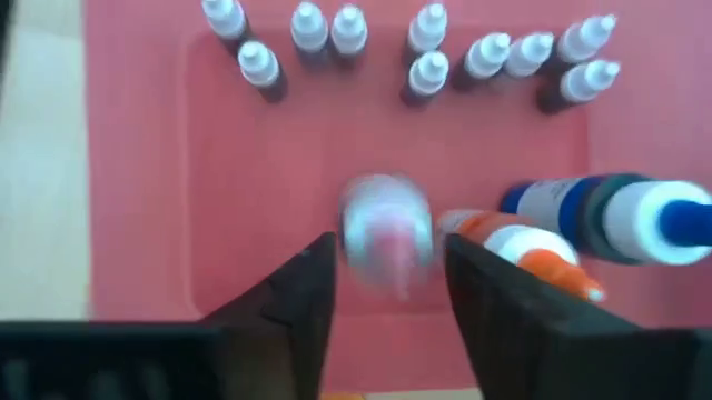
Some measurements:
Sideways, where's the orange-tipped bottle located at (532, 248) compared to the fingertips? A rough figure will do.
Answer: Right: 0.04 meters.
